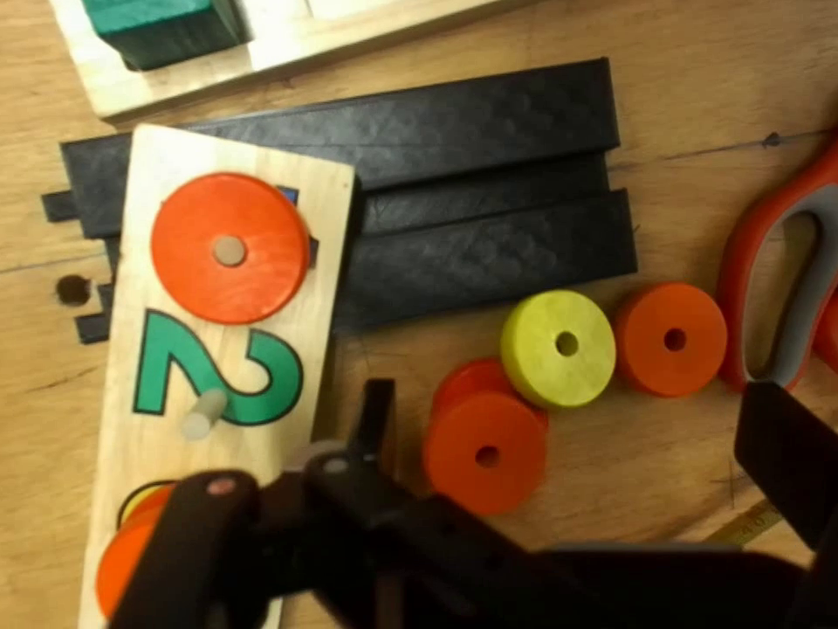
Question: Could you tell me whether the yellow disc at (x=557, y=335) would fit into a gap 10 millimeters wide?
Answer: No.

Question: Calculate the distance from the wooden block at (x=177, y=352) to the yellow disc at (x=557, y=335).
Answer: 105 millimeters.

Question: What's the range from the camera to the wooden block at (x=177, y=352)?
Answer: 165 millimeters.

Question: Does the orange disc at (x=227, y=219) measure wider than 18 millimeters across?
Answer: Yes.

